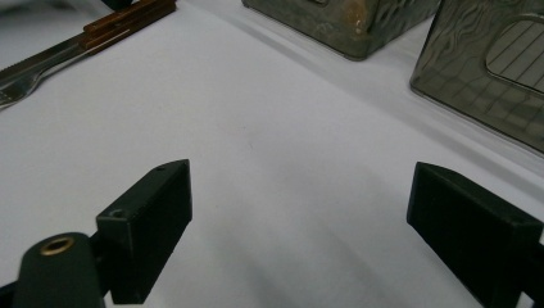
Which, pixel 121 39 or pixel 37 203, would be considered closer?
pixel 37 203

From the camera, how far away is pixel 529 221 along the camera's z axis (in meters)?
0.061

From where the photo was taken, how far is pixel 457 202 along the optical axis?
76 mm

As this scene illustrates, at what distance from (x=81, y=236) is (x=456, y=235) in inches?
3.74

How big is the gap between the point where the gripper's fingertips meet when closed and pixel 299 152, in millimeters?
50

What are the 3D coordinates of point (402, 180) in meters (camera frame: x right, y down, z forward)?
(0.069, 0.013, 0.146)

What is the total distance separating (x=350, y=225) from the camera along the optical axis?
132 millimetres

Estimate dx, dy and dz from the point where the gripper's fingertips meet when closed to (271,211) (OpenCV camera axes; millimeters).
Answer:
(-9, 20, 26)

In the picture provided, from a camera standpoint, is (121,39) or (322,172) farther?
(121,39)

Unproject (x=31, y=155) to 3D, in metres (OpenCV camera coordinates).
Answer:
(-0.146, 0.000, 0.168)

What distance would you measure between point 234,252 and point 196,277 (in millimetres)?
19

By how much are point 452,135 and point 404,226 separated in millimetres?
71

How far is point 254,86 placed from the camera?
199 millimetres

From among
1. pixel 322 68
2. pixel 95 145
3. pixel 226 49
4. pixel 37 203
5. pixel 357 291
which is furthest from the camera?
pixel 226 49

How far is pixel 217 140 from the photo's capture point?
169 millimetres

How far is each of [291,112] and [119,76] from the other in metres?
0.139

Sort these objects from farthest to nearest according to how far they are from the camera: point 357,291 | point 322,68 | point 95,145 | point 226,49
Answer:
point 226,49 > point 322,68 > point 95,145 > point 357,291

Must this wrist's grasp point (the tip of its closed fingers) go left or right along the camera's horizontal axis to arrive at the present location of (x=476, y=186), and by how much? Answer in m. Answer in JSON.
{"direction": "right", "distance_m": 0.048}

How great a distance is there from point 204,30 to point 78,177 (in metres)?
0.166

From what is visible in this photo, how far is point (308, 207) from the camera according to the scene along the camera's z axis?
13.9cm

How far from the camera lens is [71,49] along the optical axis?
0.231m

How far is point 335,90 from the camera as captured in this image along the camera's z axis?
193 millimetres

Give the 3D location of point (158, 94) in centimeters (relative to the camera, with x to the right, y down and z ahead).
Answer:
(-8.1, -4.4, 19.9)

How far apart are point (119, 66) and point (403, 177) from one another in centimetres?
22.3

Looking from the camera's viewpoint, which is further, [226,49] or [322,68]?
[226,49]

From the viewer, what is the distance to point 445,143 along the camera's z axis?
160 mm

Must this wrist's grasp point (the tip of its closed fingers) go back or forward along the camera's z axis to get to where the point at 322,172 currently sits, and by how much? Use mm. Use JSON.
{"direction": "forward", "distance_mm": 39}
